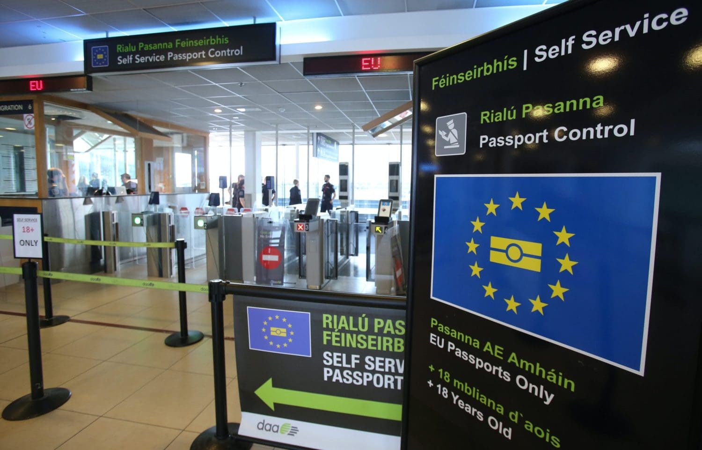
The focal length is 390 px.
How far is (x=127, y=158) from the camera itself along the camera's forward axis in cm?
841

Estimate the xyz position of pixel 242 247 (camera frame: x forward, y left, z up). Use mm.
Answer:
(6199, 1743, -354)

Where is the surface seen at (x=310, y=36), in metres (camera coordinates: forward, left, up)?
(4.56, 0.48, 2.23)

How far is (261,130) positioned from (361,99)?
5458mm

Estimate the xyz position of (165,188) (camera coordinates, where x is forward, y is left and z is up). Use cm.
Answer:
(952, 459, 91)

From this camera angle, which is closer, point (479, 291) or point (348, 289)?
point (479, 291)

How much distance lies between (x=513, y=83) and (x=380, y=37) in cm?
371

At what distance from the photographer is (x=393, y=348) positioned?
1.75 m

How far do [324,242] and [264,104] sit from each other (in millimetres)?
3392

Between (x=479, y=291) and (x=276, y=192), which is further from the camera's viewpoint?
(x=276, y=192)

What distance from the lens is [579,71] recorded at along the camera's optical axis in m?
0.93

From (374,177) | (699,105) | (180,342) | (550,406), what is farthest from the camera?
(374,177)

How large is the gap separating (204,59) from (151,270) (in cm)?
420

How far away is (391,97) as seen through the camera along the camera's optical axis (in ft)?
22.6

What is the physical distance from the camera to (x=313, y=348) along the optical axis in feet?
6.17

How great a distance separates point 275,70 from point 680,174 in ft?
16.8

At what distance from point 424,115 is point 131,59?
175 inches

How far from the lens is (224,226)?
6320 millimetres

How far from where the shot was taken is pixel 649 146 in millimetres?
824

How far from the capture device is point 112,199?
738 centimetres

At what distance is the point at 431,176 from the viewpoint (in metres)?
1.32

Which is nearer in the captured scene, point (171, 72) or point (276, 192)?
point (171, 72)

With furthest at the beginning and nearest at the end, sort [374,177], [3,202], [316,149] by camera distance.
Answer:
[374,177] > [316,149] > [3,202]
